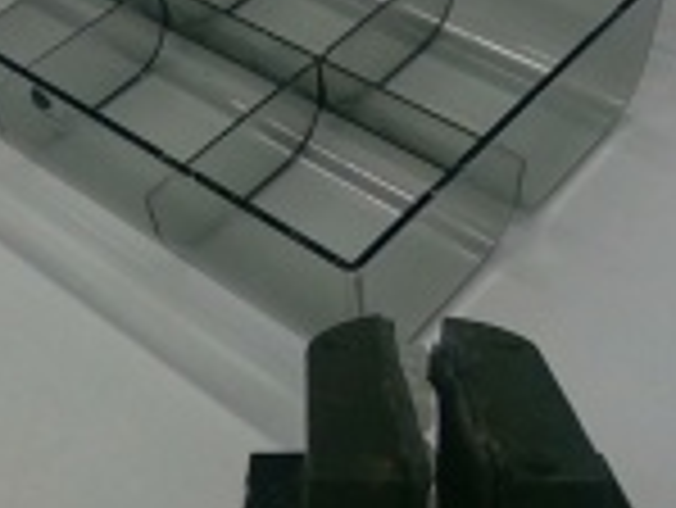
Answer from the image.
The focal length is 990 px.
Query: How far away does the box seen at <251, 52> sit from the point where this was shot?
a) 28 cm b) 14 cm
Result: a) 28 cm
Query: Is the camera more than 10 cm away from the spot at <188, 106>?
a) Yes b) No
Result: a) Yes
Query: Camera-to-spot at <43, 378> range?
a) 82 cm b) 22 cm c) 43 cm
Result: b) 22 cm
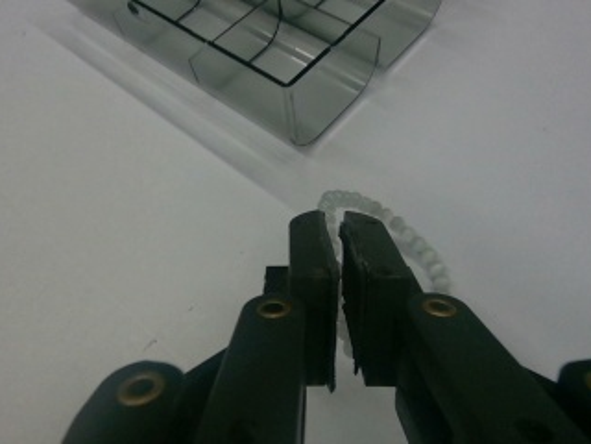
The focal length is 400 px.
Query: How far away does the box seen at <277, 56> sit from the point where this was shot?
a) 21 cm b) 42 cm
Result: a) 21 cm
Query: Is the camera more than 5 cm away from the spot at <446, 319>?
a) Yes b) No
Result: a) Yes
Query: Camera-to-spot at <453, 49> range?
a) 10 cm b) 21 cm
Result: b) 21 cm
